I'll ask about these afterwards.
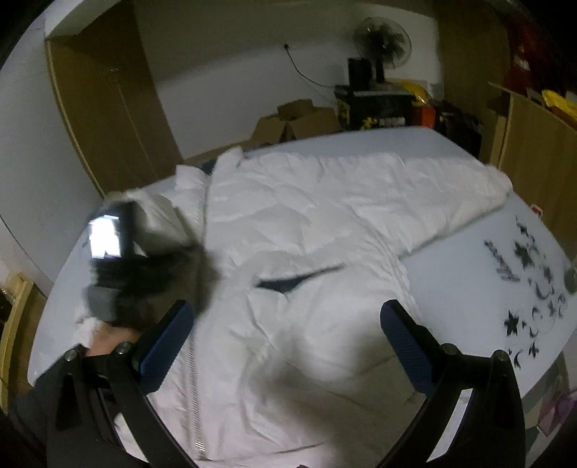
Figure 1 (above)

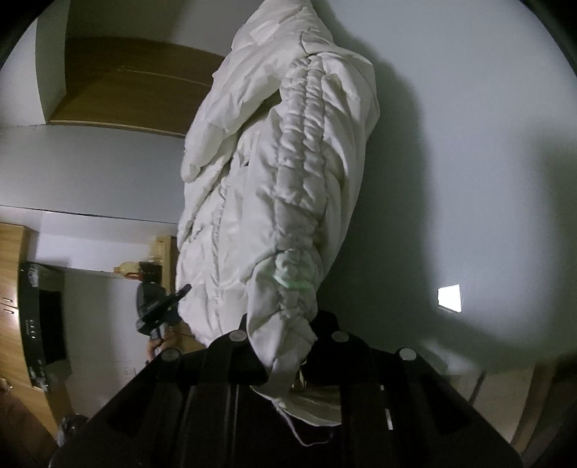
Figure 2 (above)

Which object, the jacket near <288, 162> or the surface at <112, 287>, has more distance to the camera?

the surface at <112, 287>

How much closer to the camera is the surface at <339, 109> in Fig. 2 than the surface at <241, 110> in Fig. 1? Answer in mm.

1428 millimeters

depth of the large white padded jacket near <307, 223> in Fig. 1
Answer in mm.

342 millimeters

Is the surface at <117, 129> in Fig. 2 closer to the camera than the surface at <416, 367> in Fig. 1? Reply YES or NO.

NO

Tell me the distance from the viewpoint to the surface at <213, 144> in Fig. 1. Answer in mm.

1698 millimeters

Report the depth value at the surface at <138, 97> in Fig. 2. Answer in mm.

910 millimeters

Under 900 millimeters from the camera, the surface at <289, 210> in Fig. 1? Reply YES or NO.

YES

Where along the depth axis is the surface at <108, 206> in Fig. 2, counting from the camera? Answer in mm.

769 millimeters

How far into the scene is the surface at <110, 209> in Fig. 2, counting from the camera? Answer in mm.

775 millimeters

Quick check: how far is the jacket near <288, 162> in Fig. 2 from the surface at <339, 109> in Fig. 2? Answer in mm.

45 millimeters

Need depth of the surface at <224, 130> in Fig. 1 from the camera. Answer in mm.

1621 millimeters

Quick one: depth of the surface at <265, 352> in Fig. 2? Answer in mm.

74 millimeters

